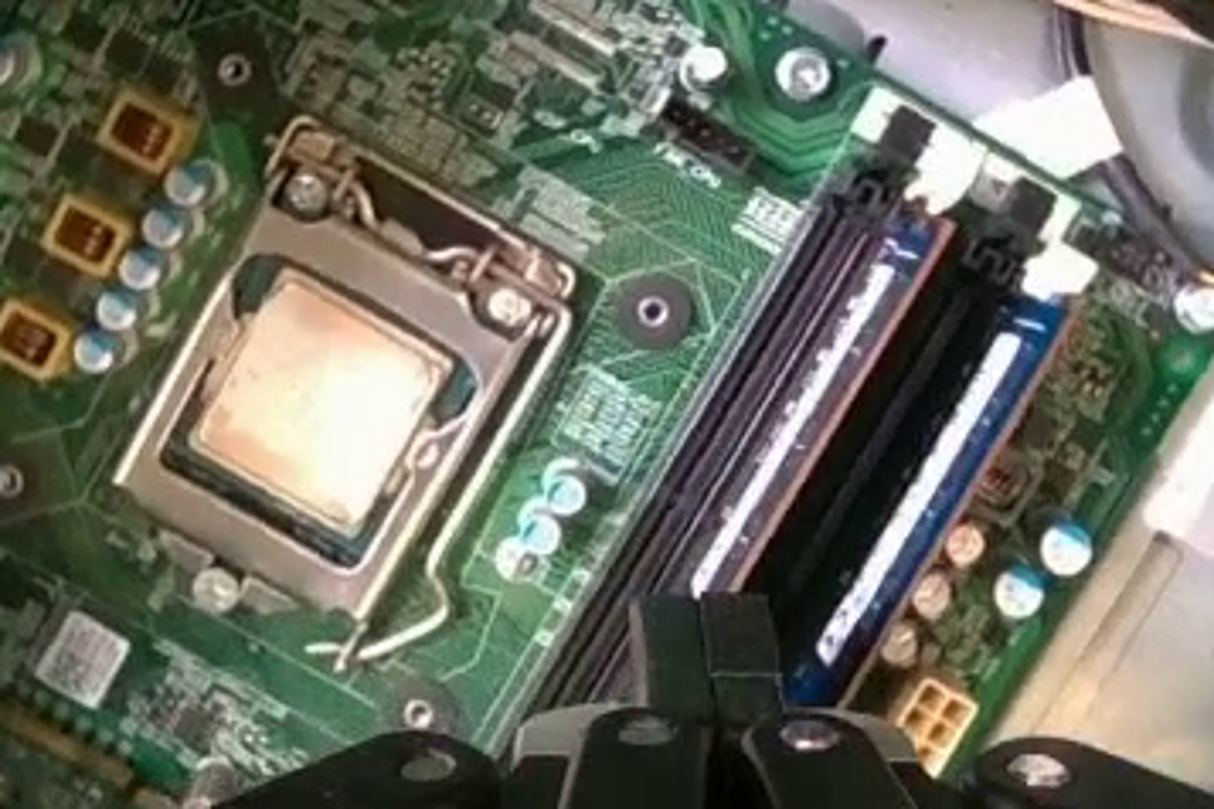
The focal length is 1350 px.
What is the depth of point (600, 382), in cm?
21.2
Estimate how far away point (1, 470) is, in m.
0.21
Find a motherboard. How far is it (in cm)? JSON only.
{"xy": [246, 266], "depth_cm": 20.7}
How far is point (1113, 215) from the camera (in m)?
0.21
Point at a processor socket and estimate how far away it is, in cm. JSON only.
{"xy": [368, 351], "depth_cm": 20.6}
